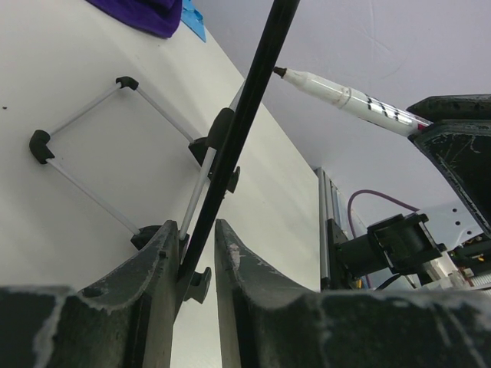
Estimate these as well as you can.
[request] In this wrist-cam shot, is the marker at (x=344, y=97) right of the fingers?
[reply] yes
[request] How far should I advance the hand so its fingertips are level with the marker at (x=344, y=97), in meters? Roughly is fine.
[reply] 0.03m
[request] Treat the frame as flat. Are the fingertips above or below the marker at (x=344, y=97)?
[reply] below
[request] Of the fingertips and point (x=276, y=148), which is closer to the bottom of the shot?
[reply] the fingertips
